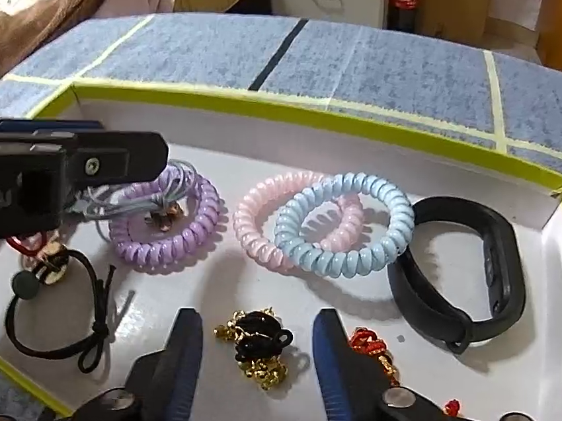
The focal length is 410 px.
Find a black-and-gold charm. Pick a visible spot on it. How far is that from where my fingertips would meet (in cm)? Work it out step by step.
Where the fingertips would meet: at (257, 332), depth: about 12.9 cm
Black-and-gold charm: at (258, 344), depth: about 12.9 cm
Forward = object depth - fingertip depth = 12.9 - 12.9 = 0.0 cm
Right of the fingertips: about 0.0 cm
Down from the fingertips: about 0.4 cm
Straight-line distance = sqrt(forward^2 + right^2 + down^2) = sqrt(0.0^2 + 0.0^2 + 0.4^2) = 0.4 cm
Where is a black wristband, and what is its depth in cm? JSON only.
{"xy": [463, 277], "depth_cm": 14.9}
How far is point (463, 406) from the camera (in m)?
0.117
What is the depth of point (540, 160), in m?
0.189
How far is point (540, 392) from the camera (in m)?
0.113
